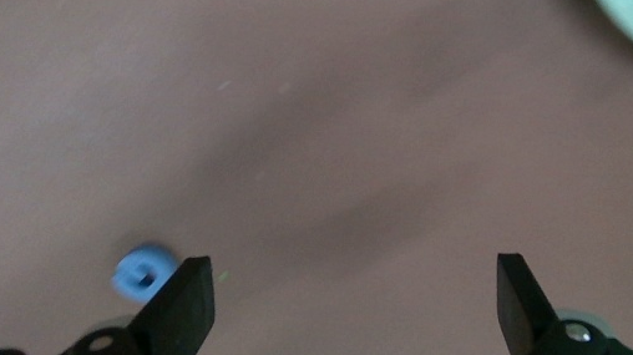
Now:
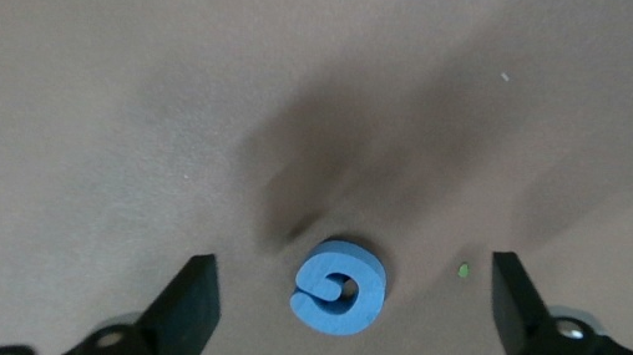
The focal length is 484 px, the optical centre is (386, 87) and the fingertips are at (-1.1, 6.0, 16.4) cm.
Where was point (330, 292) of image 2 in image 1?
[139, 276]
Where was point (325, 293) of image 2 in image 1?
[135, 276]
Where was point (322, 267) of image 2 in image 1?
[135, 261]
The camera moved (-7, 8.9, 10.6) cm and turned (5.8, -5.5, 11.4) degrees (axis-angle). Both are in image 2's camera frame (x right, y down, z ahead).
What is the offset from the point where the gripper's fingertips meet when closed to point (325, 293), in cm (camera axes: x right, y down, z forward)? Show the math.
In image 1: (135, 276)
Lens distortion: small
Without the rotation = (135, 276) rotated by (-5.8, 5.5, -11.4) degrees = (227, 368)
Parallax in x = 227 - 325 = -98 px
Pixels from centre = 227 - 386 = -159 px
Depth = (focal length · move right - pixels from centre · move ahead) / parallax = (484 · (-7) - (-159) · 10.6) / (-98) = (-3388 - (-1685.4)) / (-98) = -1702.6 / (-98) = 17.4 cm
Right of the camera = (x - centre x) · depth / focal length = (325 - 386) · 17.4 / 484 = -2.2 cm
Down from the camera = (y - centre y) · depth / focal length = (293 - 87) · 17.4 / 484 = 7.4 cm
From the fingertips = (right, down, depth) - fingertips = (-2.2, 7.4, 17.4) - (-1.1, 6.0, 16.4) = (-1.1, 1.4, 1.0) cm
Would the fingertips close on that exact spot? maybe
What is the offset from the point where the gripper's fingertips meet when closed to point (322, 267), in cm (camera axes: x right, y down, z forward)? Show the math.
In image 1: (135, 261)
Lens distortion: small
Without the rotation = (135, 261) rotated by (-5.8, 5.5, -11.4) degrees = (225, 353)
Parallax in x = 225 - 322 = -97 px
Pixels from centre = 225 - 386 = -161 px
Depth = (focal length · move right - pixels from centre · move ahead) / parallax = (484 · (-7) - (-161) · 10.6) / (-97) = (-3388 - (-1706.6)) / (-97) = -1681.4 / (-97) = 17.3 cm
Right of the camera = (x - centre x) · depth / focal length = (322 - 386) · 17.3 / 484 = -2.3 cm
Down from the camera = (y - centre y) · depth / focal length = (267 - 87) · 17.3 / 484 = 6.4 cm
From the fingertips = (right, down, depth) - fingertips = (-2.3, 6.4, 17.3) - (-1.1, 6.0, 16.4) = (-1.2, 0.4, 0.9) cm
Would the fingertips close on that exact spot? maybe
